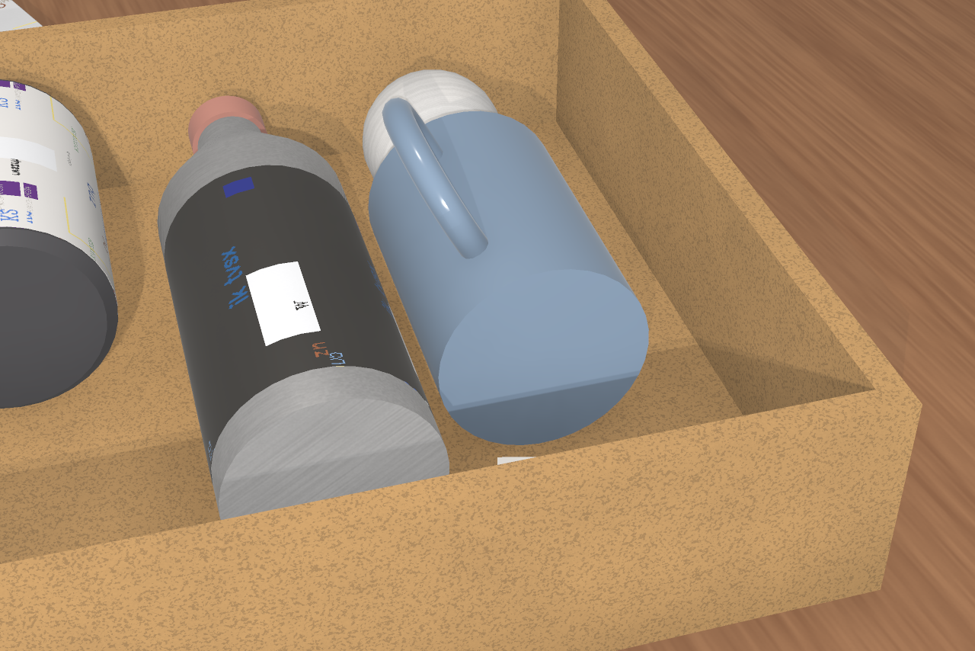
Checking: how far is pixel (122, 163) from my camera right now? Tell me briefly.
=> Looking through the camera, pixel (122, 163) is about 64.4 cm away.
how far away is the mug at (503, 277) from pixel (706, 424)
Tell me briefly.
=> The distance from pixel (706, 424) to the mug at (503, 277) is 9.1 cm.
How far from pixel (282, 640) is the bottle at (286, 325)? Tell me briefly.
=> From the bottle at (286, 325) to pixel (282, 640) it is 9.8 cm.
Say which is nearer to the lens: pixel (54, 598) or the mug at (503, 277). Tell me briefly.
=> Out of pixel (54, 598) and the mug at (503, 277), closest to the camera is pixel (54, 598).
